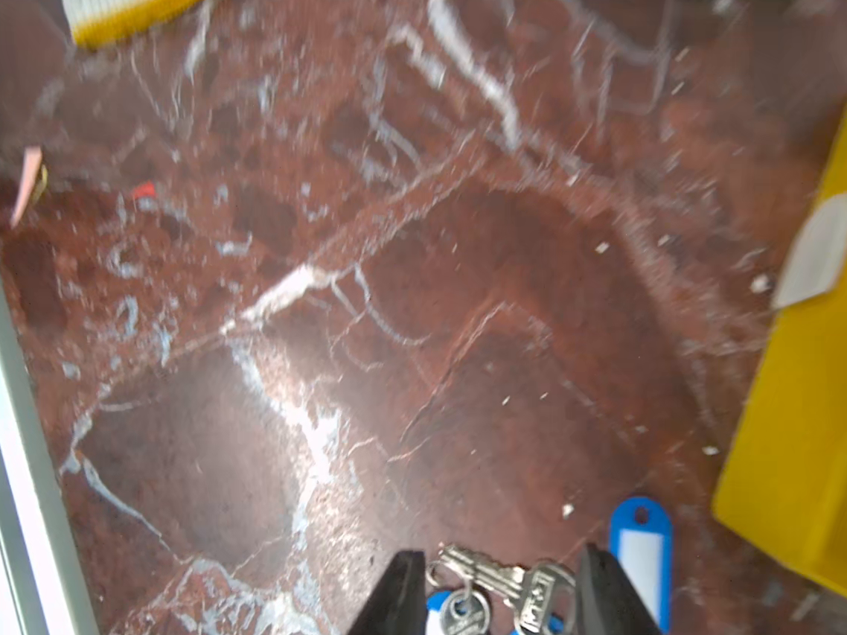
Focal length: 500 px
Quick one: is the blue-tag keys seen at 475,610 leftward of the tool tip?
Yes.
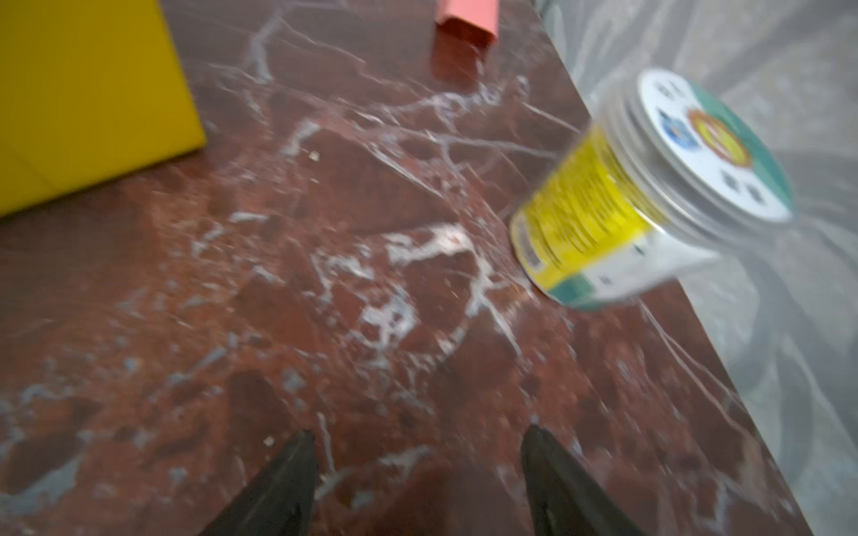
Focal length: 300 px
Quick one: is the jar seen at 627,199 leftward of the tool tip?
No.
